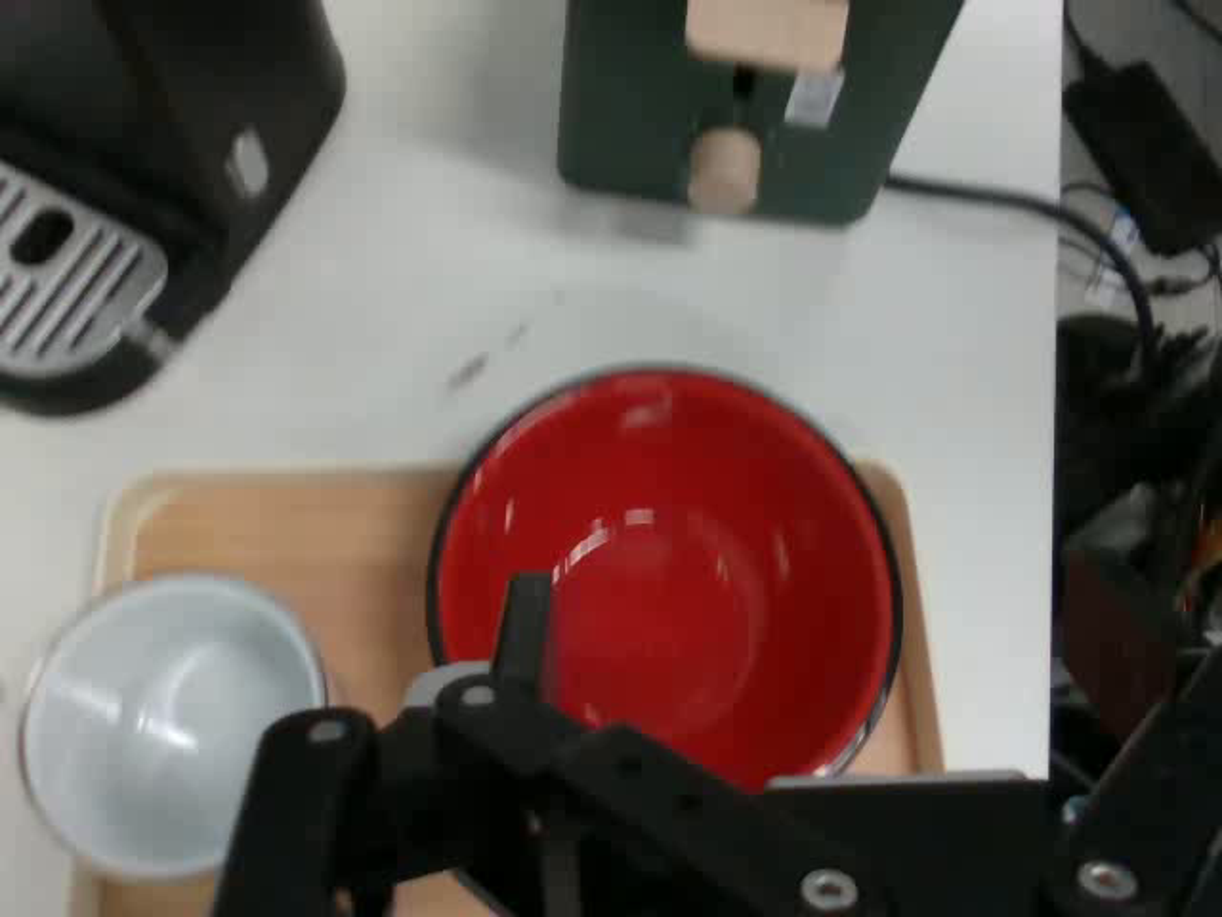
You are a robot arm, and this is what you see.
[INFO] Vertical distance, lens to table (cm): 44
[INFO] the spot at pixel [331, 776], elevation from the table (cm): 31
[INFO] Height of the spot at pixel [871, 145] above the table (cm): 7
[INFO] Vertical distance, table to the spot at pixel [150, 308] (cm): 2
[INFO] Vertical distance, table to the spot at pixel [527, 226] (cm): 0
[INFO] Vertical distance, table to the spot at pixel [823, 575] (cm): 3
